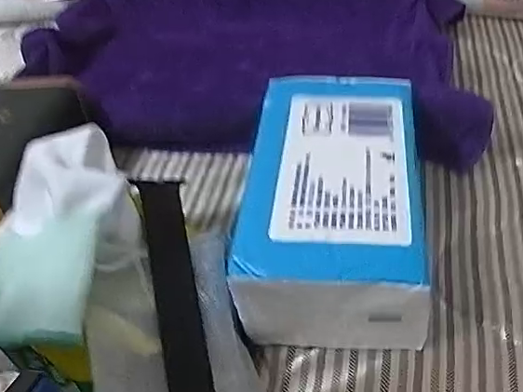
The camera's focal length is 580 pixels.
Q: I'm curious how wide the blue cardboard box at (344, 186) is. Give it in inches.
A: roughly 3.5 in
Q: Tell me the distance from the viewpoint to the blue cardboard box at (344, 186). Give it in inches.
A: The camera is 11.1 in from the blue cardboard box at (344, 186).
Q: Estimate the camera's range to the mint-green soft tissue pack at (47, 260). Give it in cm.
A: Close to 24.2 cm.
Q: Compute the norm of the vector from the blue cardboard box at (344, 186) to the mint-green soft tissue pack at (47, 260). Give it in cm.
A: Close to 14.7 cm.
